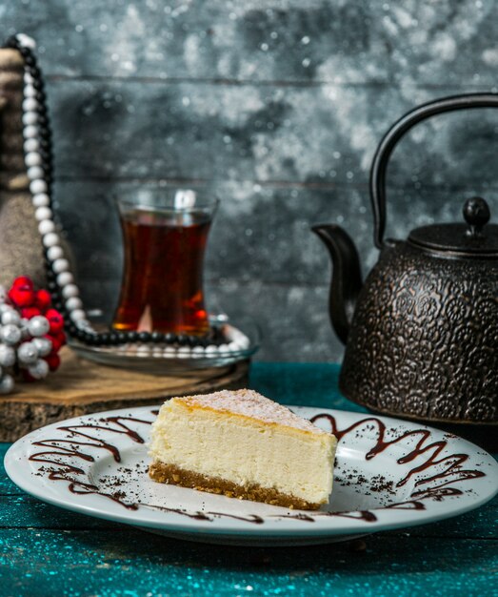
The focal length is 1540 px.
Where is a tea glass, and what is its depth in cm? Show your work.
Position in the image: (164, 260)
Edge pixels: (160, 331), (168, 188)
Apparent span = √((168 - 160)² + (331 - 188)²) = 143 px
Real span ≈ 9.4 cm
Depth = focal length × real span / apparent span = 1540 × 9.4 / 143 = 101.2 cm
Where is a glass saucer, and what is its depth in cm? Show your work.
Position in the image: (178, 355)
Edge pixels: (79, 355), (258, 341)
Apparent span = √((258 - 79)² + (355 - 341)²) = 180 px
Real span ≈ 11.4 cm
Depth = focal length × real span / apparent span = 1540 × 11.4 / 180 = 97.5 cm
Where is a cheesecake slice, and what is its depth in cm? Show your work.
Position in the image: (242, 449)
Edge pixels: (152, 430), (331, 468)
Apparent span = √((331 - 152)² + (468 - 430)²) = 183 px
Real span ≈ 9.5 cm
Depth = focal length × real span / apparent span = 1540 × 9.5 / 183 = 79.9 cm
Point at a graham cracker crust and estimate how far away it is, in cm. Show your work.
Position in the image: (225, 486)
Edge pixels: (149, 469), (318, 507)
Apparent span = √((318 - 149)² + (507 - 469)²) = 173 px
Real span ≈ 9.1 cm
Depth = focal length × real span / apparent span = 1540 × 9.1 / 173 = 81.0 cm
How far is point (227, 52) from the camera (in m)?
1.091
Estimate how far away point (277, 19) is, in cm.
108.2
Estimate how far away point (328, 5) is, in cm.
107.9
